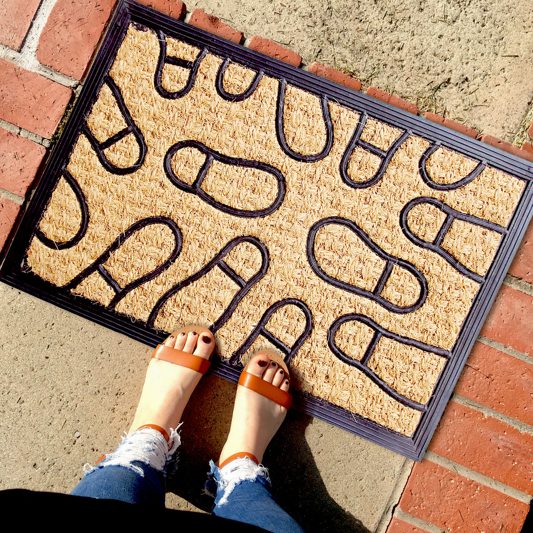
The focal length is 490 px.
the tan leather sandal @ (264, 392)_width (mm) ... 85
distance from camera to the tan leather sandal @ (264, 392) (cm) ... 74
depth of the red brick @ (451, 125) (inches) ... 30
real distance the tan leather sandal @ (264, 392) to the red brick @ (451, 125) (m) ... 0.51
